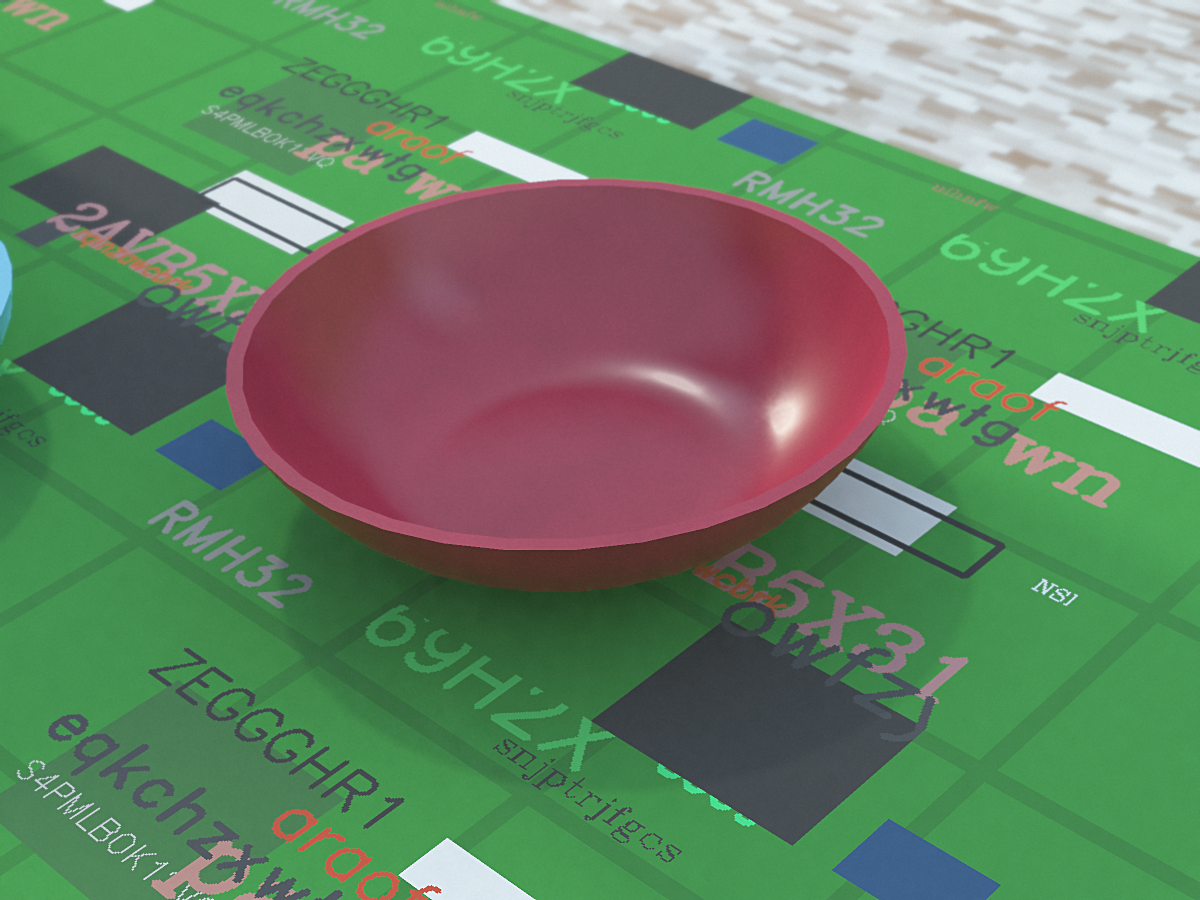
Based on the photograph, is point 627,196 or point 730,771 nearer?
point 730,771

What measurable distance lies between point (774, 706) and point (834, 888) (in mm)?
41

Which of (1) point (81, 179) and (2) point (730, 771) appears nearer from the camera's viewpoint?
(2) point (730, 771)

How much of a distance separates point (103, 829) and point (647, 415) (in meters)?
0.14

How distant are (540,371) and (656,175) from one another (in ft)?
0.31

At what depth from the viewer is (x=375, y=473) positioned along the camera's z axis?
39.9 centimetres

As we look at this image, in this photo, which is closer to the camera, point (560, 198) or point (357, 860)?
point (357, 860)

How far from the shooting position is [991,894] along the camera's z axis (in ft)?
1.04

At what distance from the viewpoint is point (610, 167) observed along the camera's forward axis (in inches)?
20.03

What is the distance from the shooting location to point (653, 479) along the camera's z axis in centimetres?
39.8

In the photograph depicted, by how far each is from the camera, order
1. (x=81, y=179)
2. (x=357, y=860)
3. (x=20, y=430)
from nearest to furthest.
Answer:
1. (x=357, y=860)
2. (x=20, y=430)
3. (x=81, y=179)

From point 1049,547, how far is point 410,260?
14.0 cm

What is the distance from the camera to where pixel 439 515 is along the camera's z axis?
15.43 inches

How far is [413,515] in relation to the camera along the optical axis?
392 mm

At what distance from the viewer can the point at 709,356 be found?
1.390 ft

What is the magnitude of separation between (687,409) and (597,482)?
0.03 meters

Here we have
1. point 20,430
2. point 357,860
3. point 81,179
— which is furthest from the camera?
point 81,179

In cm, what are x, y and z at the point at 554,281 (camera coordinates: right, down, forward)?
(-0.9, -3.5, 43.5)

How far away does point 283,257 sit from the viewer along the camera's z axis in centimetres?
48.0

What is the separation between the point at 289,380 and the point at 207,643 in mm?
56

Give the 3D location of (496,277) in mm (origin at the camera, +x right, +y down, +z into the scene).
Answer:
(-21, -36, 434)

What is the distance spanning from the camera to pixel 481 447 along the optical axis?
409mm

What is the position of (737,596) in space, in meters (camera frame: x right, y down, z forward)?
(0.025, 0.026, 0.375)
